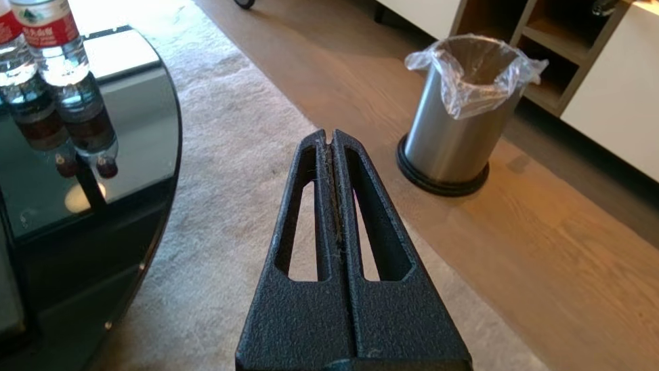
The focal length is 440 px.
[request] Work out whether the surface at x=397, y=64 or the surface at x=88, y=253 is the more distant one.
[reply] surface at x=397, y=64
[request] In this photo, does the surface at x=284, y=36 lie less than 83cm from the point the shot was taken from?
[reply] No.
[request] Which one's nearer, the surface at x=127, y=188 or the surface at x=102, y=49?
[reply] surface at x=127, y=188
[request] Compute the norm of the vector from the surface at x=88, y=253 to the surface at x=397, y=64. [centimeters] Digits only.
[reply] 121.9
